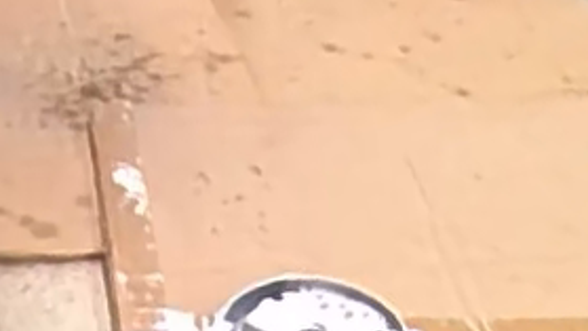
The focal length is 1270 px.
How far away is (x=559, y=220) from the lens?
34.41 inches

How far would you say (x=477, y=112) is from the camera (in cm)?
102.5

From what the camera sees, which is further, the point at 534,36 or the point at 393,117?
the point at 534,36

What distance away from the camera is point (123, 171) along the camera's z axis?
84.5cm

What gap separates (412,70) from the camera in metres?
1.057

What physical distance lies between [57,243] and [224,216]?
11.1 centimetres

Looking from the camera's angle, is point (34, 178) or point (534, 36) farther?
point (534, 36)

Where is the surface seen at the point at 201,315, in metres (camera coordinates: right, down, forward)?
(-0.055, 0.088, 0.744)

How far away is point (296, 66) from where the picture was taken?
3.380 feet

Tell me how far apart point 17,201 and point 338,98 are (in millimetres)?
292

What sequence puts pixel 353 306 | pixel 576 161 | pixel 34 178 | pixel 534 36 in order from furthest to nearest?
1. pixel 534 36
2. pixel 576 161
3. pixel 34 178
4. pixel 353 306

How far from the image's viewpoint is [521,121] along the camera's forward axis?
1007 mm

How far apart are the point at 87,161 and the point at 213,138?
0.096m

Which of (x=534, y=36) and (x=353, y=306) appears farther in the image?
(x=534, y=36)

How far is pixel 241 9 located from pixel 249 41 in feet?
0.146

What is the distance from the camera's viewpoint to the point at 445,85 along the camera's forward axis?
41.56 inches

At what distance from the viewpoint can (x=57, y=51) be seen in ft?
3.382

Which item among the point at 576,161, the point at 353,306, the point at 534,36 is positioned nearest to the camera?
the point at 353,306

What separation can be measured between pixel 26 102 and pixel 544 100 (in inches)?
16.22

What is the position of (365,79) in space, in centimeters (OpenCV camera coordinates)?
(5.8, -7.0, 103.8)

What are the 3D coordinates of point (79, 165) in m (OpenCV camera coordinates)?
(-0.150, 0.000, 0.885)

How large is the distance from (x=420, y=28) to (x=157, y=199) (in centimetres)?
36.7

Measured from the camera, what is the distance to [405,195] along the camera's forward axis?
34.85 inches
